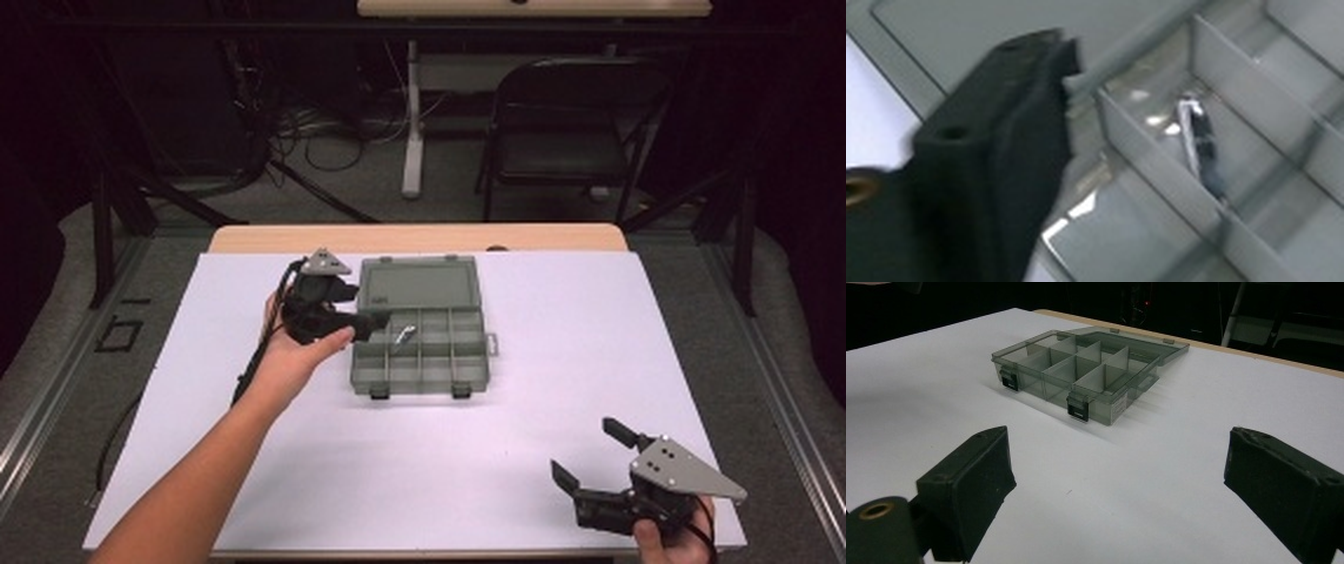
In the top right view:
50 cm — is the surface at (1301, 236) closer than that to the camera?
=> Yep.
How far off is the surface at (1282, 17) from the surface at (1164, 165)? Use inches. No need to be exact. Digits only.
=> 4
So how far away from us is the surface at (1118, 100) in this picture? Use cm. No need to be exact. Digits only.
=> 25
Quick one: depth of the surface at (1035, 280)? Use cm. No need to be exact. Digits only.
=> 23
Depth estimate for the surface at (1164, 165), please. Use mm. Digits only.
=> 208
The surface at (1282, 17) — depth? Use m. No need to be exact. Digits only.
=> 0.26
